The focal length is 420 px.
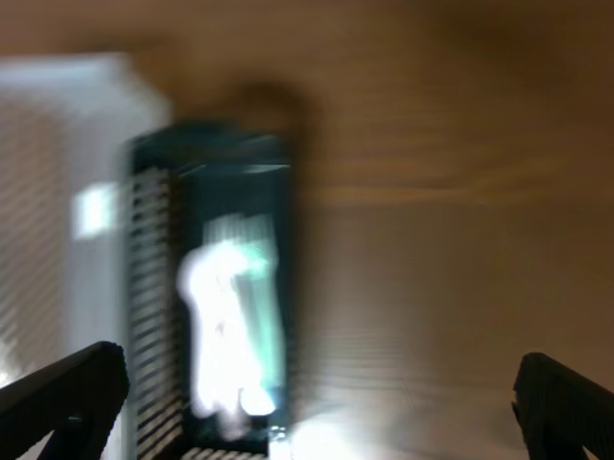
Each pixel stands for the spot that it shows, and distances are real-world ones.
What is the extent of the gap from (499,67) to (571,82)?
0.061 metres

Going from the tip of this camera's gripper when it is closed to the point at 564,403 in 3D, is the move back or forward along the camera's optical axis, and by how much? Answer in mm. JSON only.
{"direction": "back", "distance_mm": 20}

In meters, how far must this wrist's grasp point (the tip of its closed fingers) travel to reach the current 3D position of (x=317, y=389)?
0.314

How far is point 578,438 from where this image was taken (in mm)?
72

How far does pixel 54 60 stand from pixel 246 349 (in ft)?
1.144

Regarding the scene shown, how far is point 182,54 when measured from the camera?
1.320 feet

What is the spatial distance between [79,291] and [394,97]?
36.1 centimetres

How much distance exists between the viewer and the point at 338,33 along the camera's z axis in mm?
379

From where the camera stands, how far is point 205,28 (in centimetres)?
39.8

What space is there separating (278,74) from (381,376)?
0.295 meters

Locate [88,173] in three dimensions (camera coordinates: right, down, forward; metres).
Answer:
(-0.218, -0.057, 0.419)

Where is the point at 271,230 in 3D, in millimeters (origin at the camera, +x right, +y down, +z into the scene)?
(-32, 1, 386)

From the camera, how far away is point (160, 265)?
35.6 cm

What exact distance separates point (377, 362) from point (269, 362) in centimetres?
10.0

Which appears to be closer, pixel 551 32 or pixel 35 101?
pixel 551 32

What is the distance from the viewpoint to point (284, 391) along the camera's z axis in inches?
15.05

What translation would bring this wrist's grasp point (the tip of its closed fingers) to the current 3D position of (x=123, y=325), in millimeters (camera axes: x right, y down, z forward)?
(-141, 38, 222)

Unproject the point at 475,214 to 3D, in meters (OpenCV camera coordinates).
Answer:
(0.149, -0.014, 0.362)

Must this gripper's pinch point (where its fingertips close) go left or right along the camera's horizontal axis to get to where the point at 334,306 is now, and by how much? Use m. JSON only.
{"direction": "right", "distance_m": 0.023}

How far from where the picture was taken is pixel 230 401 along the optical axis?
0.389 m

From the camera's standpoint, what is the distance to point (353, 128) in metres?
0.378

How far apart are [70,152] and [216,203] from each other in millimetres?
165

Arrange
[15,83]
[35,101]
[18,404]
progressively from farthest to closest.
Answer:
[35,101]
[15,83]
[18,404]

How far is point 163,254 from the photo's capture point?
1.182ft

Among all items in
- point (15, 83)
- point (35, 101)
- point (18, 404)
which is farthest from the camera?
point (35, 101)

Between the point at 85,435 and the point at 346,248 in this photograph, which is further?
the point at 346,248
